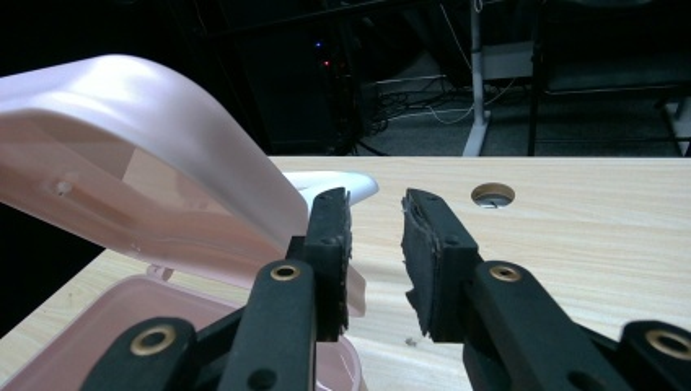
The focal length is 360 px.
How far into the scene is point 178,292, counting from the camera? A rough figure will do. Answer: 25 cm.
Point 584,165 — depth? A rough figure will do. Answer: 43 cm.
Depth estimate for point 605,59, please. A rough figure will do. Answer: 104 cm.
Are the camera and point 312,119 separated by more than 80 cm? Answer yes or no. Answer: Yes.
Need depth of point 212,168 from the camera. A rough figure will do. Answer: 9 cm.
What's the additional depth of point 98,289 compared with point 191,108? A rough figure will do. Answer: 39 cm.
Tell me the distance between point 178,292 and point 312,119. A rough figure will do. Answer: 152 cm.
